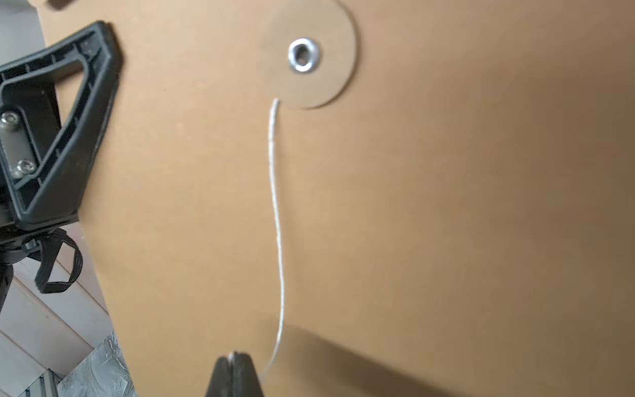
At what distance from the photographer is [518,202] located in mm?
71

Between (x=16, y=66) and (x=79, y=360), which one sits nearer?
(x=16, y=66)

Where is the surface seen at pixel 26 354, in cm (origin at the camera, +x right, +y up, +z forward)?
(-54.0, -27.6, 53.5)

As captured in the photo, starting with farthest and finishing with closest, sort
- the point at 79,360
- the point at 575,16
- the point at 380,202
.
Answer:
the point at 79,360
the point at 380,202
the point at 575,16

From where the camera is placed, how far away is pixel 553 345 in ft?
0.256

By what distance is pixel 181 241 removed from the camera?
0.112m

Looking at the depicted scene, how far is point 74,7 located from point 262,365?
0.437 ft

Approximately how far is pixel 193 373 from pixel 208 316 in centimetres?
3.3

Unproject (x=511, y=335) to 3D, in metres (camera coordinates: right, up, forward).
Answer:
(0.037, -0.025, 0.081)

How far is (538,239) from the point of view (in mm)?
72

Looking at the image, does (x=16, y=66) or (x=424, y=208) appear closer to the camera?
(x=424, y=208)

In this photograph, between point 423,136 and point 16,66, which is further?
point 16,66

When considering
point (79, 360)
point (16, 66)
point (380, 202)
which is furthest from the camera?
point (79, 360)

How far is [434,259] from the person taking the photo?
0.081m

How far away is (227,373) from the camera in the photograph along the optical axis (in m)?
0.083

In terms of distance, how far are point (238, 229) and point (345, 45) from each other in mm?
56

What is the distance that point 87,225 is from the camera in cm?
13.4

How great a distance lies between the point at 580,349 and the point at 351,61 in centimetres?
6.5

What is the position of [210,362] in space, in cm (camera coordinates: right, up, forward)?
(-4.2, -5.9, 12.7)

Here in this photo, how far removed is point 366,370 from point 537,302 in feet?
0.146

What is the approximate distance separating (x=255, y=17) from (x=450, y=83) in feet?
0.142

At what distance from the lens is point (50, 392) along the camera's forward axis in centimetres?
53.4

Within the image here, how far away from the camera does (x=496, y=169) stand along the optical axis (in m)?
0.070
